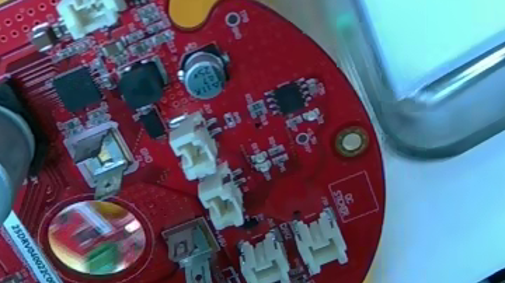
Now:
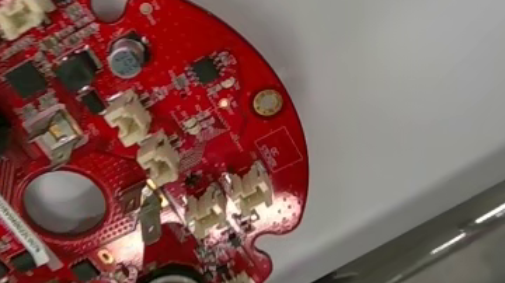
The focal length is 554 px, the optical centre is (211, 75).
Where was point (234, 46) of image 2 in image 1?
moved
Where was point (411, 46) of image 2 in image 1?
out of view
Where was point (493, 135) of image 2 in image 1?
out of view
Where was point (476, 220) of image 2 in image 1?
out of view
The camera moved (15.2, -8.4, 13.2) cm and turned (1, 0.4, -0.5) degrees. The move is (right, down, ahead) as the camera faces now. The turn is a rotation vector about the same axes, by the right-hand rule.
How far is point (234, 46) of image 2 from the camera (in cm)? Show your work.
Same point in image 1: it moved, so can't triangulate
Depth by eye ~ 10.7 cm
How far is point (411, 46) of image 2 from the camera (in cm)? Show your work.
Same point in image 1: out of view, so can't triangulate
Depth by eye ~ 13.2 cm
